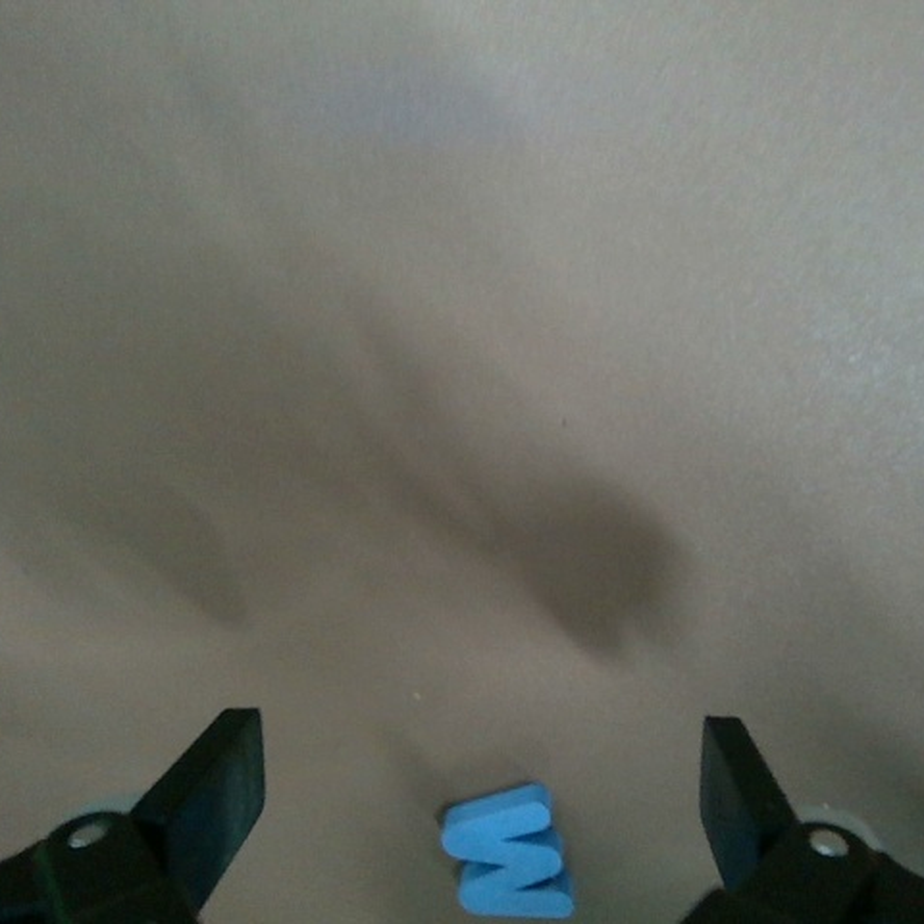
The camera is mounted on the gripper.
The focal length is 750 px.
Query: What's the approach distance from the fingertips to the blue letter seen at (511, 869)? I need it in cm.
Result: 3.7
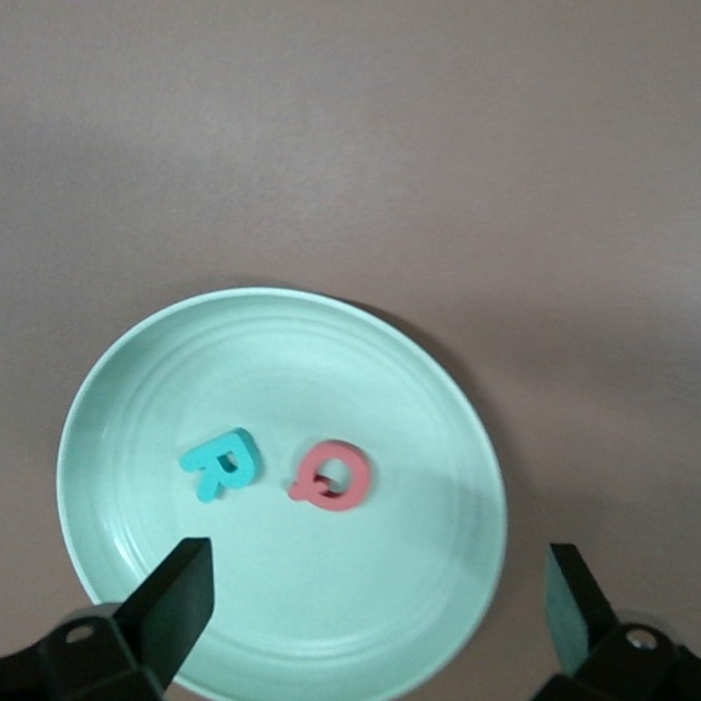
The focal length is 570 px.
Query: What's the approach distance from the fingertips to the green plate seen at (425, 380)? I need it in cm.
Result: 7.9
